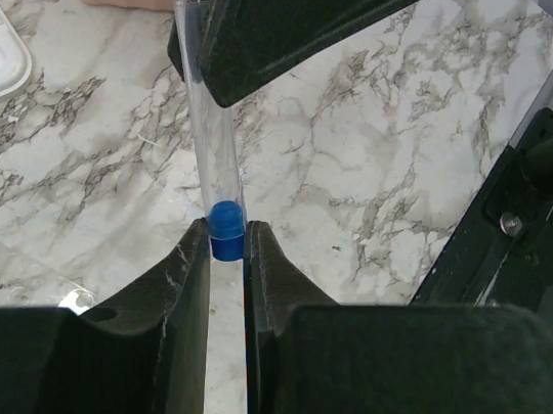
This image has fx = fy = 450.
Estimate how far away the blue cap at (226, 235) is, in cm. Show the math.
Actual span ≈ 1.9 cm
Edges: (224, 200), (228, 261)
Span in the image = √((228 - 224)² + (261 - 200)²) = 61 px
Distance = focal length × actual span / span in the image = 450 × 1.9 / 61 = 14.0 cm
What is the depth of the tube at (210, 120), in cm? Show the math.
Actual span ≈ 1.3 cm
Edges: (191, 123), (232, 117)
Span in the image = √((232 - 191)² + (123 - 117)²) = 41 px
Distance = focal length × actual span / span in the image = 450 × 1.3 / 41 = 14.3 cm
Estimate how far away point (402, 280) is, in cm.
45.4
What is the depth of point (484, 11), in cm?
61.8
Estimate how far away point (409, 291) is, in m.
0.45
